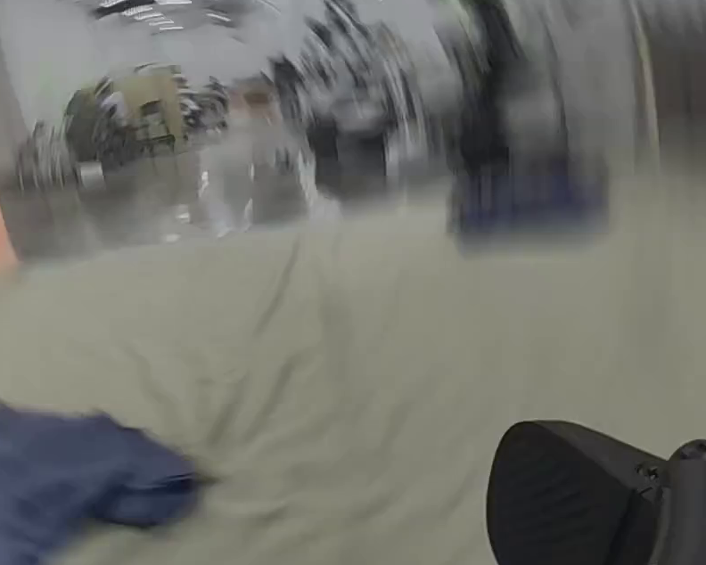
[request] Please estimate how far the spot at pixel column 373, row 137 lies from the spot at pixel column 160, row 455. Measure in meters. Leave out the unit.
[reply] 4.05
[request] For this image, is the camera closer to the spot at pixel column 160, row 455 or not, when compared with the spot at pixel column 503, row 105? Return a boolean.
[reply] true
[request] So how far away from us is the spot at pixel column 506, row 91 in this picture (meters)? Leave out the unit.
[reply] 2.80
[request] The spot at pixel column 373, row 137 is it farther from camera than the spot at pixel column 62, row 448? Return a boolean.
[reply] true
